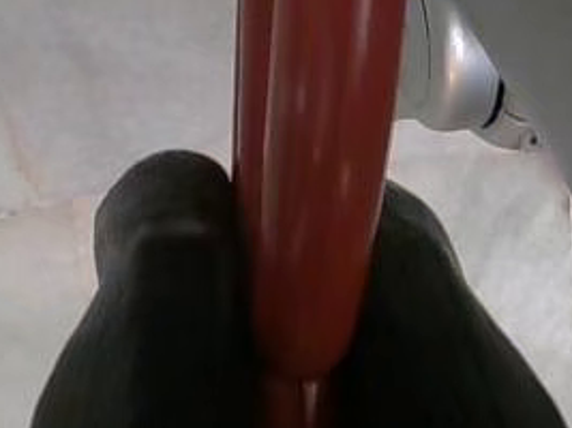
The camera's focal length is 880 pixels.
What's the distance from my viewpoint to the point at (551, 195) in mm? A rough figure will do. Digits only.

644

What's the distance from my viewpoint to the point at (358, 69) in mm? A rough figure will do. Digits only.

59

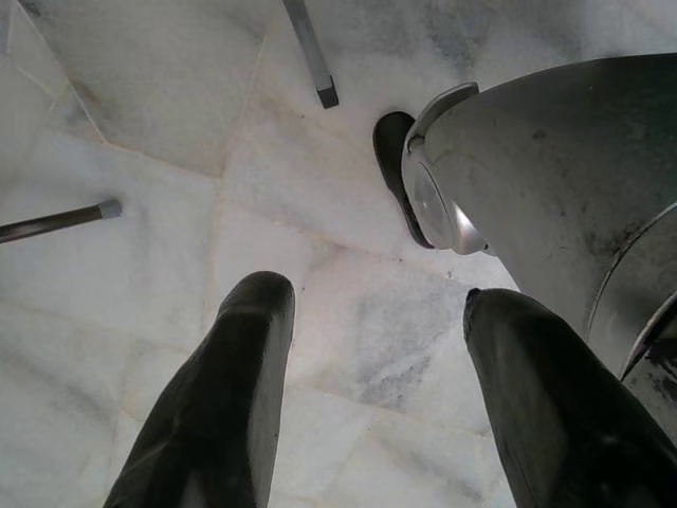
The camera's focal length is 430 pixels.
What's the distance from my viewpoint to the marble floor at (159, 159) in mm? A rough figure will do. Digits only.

604

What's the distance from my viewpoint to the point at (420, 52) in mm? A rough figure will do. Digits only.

553

